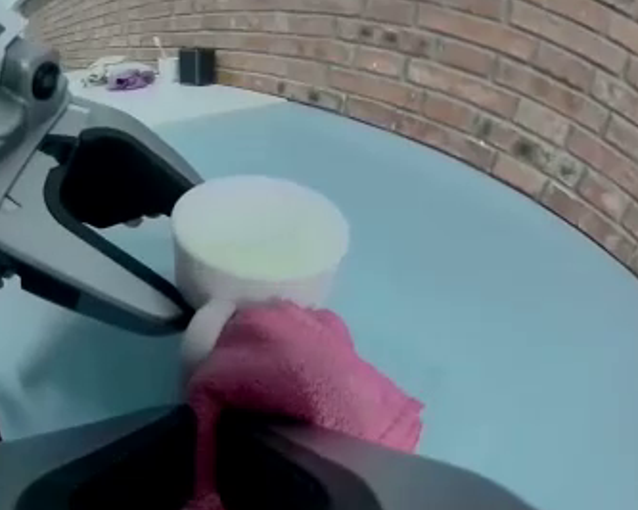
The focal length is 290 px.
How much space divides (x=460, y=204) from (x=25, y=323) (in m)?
0.532

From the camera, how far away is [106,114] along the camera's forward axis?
116 mm

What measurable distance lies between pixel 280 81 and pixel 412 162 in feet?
1.522

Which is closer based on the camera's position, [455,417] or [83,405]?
[83,405]

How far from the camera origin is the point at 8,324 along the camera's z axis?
12.3 centimetres

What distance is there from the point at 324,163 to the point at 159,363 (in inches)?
14.49

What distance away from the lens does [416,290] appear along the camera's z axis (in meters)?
0.260

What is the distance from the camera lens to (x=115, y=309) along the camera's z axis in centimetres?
8.9

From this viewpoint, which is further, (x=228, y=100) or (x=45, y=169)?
(x=228, y=100)

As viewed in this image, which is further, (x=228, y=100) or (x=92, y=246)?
(x=228, y=100)

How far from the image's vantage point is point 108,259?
0.087 meters

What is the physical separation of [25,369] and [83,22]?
2.090 meters

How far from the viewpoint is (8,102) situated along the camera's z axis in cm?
6.1

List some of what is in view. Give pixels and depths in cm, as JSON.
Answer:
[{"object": "pink cloth", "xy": [307, 365], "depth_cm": 9.3}]

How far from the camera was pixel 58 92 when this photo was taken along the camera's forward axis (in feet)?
0.273

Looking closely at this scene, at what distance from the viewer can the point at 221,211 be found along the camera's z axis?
0.344 feet

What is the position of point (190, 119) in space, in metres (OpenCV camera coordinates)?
(-0.238, -0.277, 0.511)

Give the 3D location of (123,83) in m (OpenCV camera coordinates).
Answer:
(-0.548, -0.547, 0.673)
